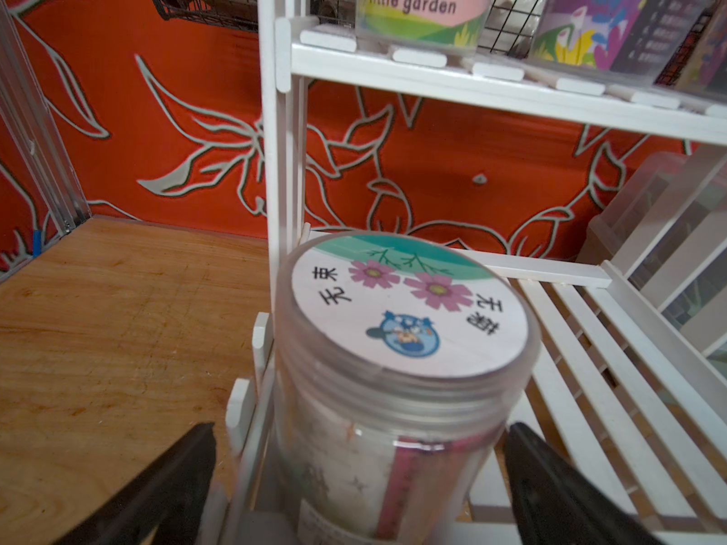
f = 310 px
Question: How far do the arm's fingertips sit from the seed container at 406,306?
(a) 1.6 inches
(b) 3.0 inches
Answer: (a) 1.6 inches

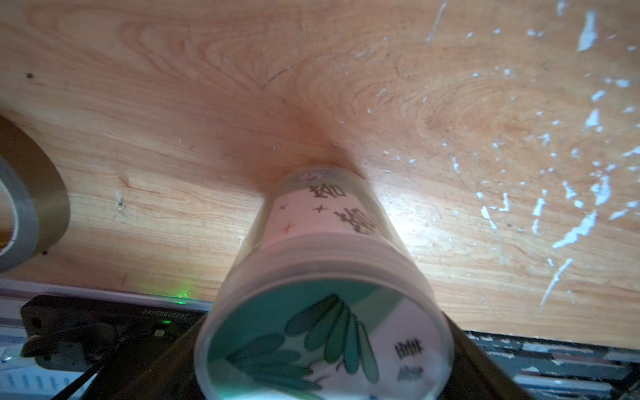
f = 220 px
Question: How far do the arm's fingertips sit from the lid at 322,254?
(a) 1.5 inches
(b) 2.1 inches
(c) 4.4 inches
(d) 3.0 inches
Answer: (b) 2.1 inches

